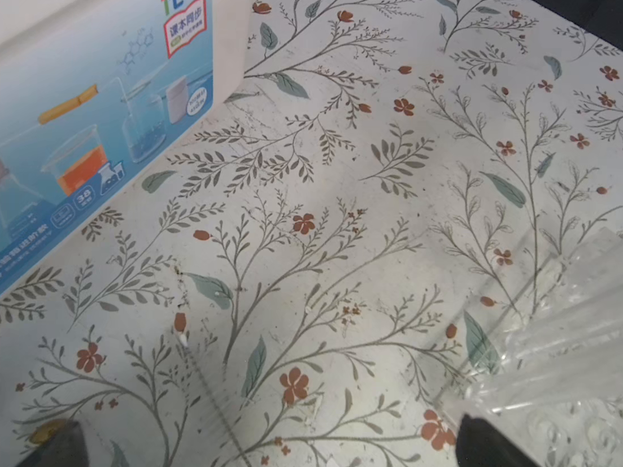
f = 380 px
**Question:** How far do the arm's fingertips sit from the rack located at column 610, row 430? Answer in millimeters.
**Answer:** roughly 210 millimeters

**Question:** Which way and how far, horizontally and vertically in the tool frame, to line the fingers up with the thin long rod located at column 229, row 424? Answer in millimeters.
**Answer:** left: 20 millimeters, then down: 78 millimeters

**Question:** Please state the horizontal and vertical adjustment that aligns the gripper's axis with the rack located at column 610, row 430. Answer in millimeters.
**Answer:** right: 177 millimeters, then down: 90 millimeters

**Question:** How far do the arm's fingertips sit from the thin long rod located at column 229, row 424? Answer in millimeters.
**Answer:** roughly 104 millimeters

